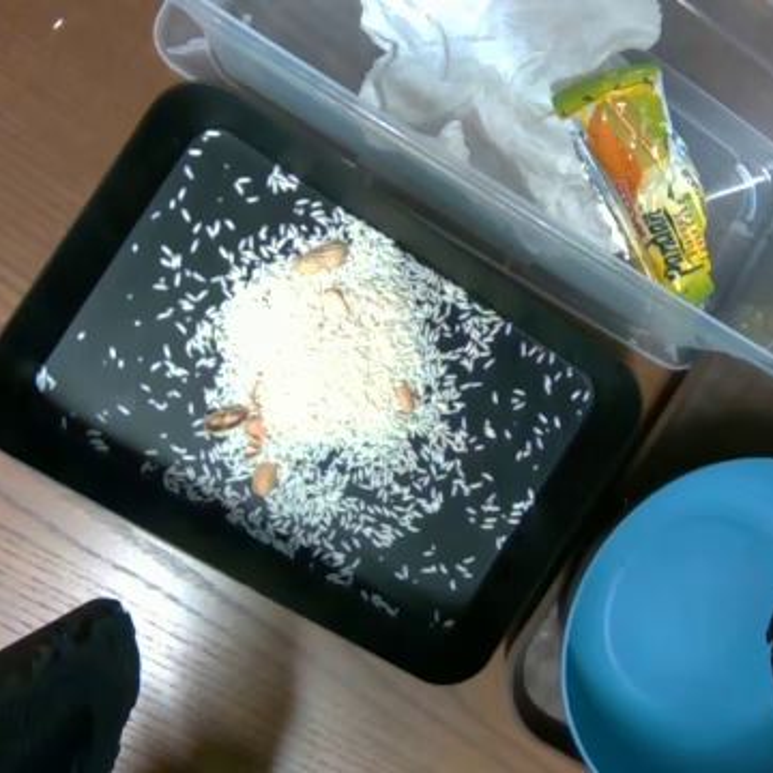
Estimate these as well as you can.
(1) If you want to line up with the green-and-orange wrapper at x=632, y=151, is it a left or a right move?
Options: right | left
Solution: right
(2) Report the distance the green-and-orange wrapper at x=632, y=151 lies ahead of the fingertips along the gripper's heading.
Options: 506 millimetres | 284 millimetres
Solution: 284 millimetres
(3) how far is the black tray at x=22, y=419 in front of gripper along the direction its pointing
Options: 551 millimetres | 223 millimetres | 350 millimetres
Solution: 223 millimetres
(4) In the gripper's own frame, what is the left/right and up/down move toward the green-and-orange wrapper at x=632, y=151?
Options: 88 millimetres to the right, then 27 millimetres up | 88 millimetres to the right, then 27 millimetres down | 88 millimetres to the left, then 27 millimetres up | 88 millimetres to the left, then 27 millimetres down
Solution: 88 millimetres to the right, then 27 millimetres up
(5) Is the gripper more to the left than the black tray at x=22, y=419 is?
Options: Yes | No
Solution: No
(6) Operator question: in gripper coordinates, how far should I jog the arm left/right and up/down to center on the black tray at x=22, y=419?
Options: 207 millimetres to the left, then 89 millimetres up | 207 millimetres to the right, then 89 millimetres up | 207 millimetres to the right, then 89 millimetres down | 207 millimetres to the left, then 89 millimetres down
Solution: 207 millimetres to the left, then 89 millimetres down
